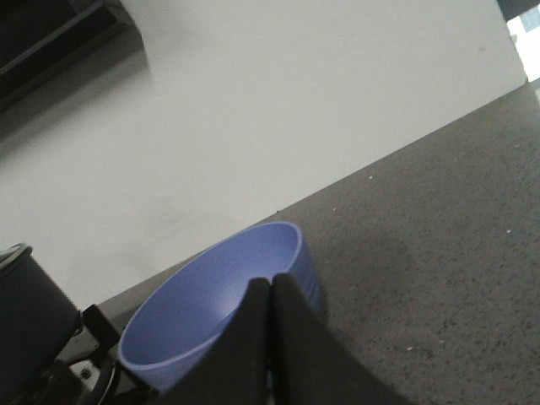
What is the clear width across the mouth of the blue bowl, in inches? 5 inches
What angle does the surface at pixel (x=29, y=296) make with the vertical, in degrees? 5°
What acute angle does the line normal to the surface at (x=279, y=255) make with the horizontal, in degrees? 18°
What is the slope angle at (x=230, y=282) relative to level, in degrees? 73°
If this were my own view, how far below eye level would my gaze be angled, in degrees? 16°
